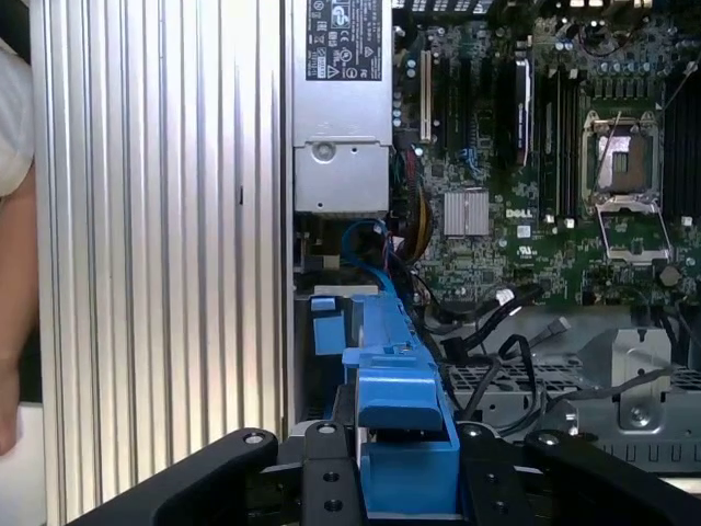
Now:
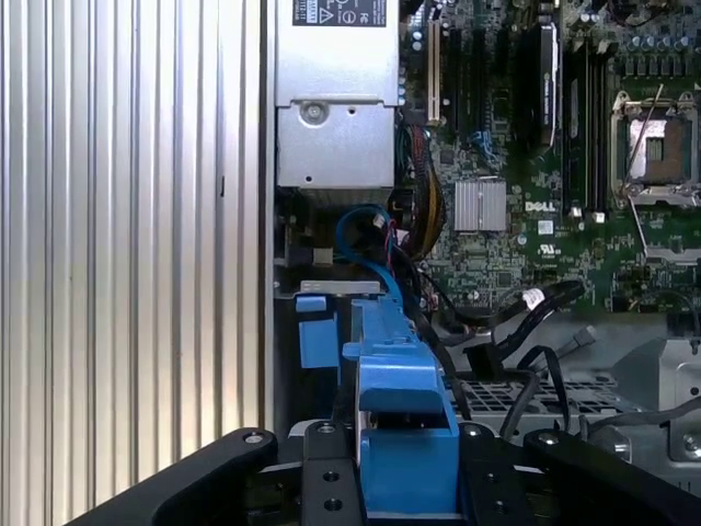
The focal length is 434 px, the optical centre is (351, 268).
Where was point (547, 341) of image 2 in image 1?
[523, 330]
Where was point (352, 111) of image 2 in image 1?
[354, 149]
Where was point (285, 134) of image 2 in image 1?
[301, 169]
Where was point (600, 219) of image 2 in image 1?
[570, 225]
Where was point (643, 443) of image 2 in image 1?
[596, 414]
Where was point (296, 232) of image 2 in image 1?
[309, 244]
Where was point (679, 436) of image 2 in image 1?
[628, 409]
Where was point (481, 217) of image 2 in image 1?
[467, 223]
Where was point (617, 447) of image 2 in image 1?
[567, 416]
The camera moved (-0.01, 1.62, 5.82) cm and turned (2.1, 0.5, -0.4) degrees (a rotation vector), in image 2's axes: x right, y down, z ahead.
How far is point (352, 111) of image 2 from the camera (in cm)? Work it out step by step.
Same point in image 1: (354, 149)
Lens distortion: small
Without the rotation = (354, 149) rotated by (-2.1, -0.5, 0.4) degrees = (351, 166)
Shift in y = 166 - 111 = 55 px
Pixels from centre = 166 - 268 = -102 px
Depth = (focal length · move down - pixels from centre · move ahead) / shift = (434 · 1.62 - (-102) · 5.82) / 55 = (703.08 - (-593.64)) / 55 = 1296.72 / 55 = 23.6 cm
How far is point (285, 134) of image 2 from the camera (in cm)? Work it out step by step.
Same point in image 1: (301, 169)
Lens distortion: small
Without the rotation = (301, 169) rotated by (-2.1, -0.5, 0.4) degrees = (298, 185)
Shift in y = 185 - 134 = 51 px
Pixels from centre = 185 - 268 = -83 px
Depth = (focal length · move down - pixels from centre · move ahead) / shift = (434 · 1.62 - (-83) · 5.82) / 51 = (703.08 - (-483.06)) / 51 = 1186.14 / 51 = 23.3 cm
